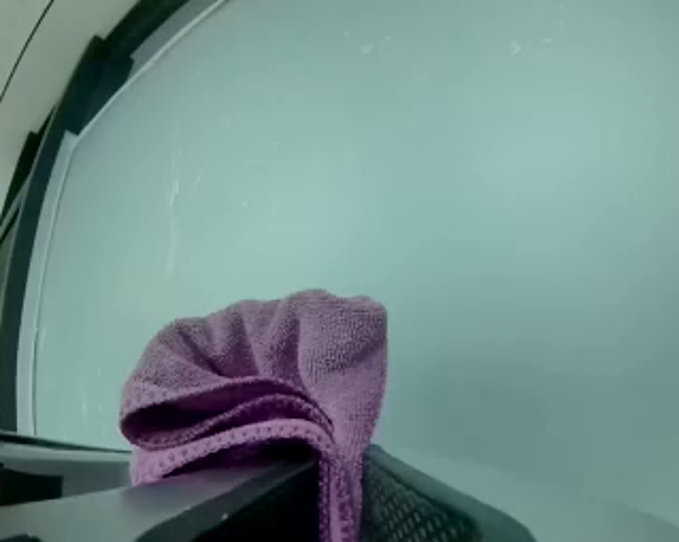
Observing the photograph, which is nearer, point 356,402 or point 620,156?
point 356,402

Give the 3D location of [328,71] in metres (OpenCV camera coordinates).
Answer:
(-0.014, -0.259, 0.383)

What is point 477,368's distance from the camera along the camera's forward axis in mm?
228

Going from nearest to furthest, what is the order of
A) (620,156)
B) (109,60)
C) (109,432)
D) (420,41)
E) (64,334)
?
(620,156)
(420,41)
(109,432)
(64,334)
(109,60)

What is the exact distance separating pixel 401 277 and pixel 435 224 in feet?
0.18

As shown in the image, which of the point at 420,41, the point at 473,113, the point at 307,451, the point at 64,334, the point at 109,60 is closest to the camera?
the point at 307,451

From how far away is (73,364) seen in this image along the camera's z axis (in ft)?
1.89

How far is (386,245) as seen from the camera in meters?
0.29

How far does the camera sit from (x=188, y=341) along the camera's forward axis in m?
0.11

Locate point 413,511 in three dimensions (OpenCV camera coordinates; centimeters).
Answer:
(1.9, 6.0, 6.7)

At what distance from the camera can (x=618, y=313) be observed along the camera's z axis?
188mm

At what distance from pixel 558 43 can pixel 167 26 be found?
134.5cm

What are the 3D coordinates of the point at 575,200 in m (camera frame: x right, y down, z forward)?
(0.187, -0.059, 0.220)

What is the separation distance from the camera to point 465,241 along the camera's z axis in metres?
0.26

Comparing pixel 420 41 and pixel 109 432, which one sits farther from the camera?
pixel 109 432

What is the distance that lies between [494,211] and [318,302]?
0.21 m

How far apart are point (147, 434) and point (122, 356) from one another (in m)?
0.49

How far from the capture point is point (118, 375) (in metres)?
0.46

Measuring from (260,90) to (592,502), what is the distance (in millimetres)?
597

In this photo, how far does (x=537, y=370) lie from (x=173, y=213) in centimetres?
51.0

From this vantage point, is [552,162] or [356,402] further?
[552,162]

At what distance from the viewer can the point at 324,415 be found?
0.316 ft

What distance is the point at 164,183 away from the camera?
50.8cm
